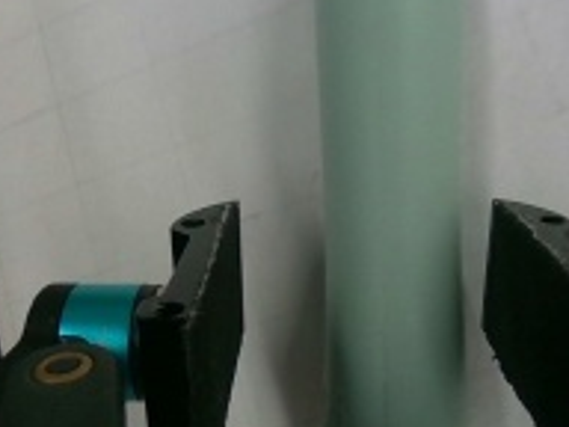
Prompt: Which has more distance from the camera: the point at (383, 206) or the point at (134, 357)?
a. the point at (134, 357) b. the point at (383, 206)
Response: b

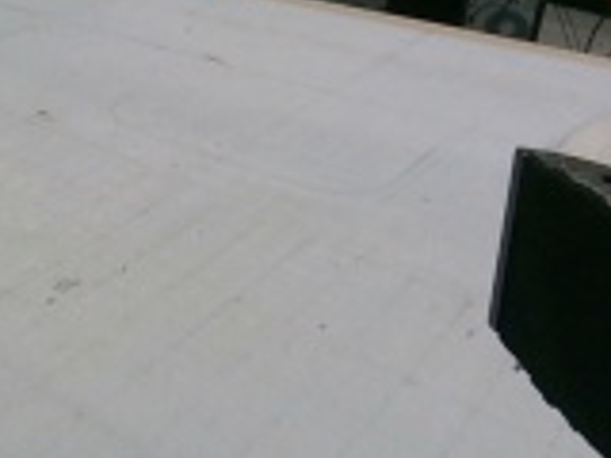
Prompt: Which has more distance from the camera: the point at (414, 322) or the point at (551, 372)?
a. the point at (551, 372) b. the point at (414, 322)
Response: b

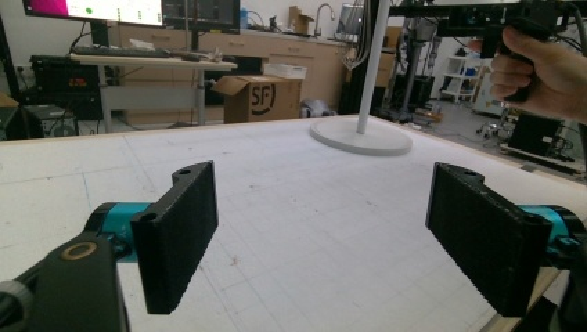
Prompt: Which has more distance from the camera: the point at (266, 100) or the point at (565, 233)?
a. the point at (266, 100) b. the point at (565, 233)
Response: a

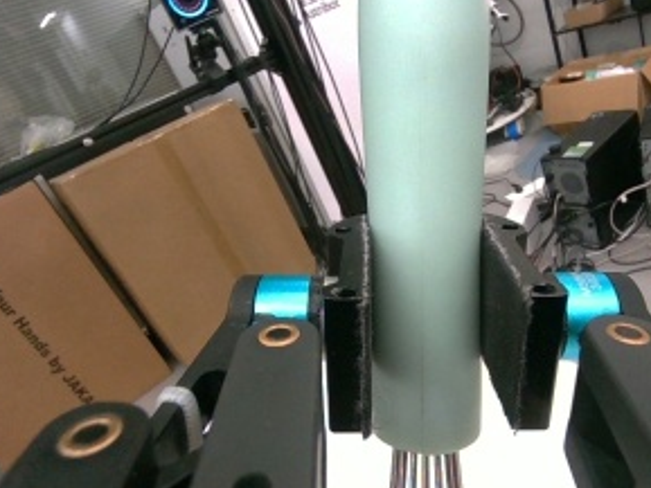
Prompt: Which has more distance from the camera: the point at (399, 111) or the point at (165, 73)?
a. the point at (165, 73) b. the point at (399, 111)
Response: a

